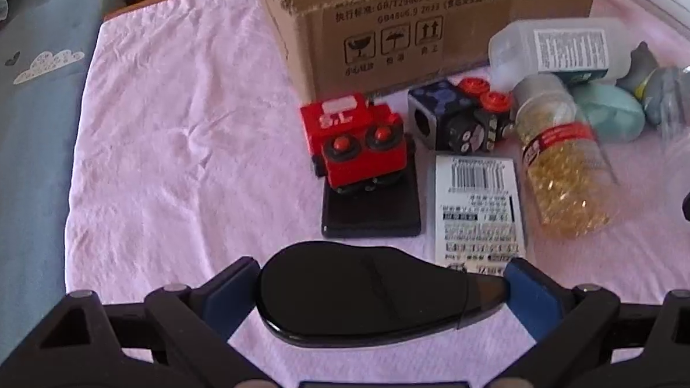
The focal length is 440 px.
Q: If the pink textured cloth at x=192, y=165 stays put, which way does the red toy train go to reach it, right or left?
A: Left
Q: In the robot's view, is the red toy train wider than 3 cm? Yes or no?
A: Yes
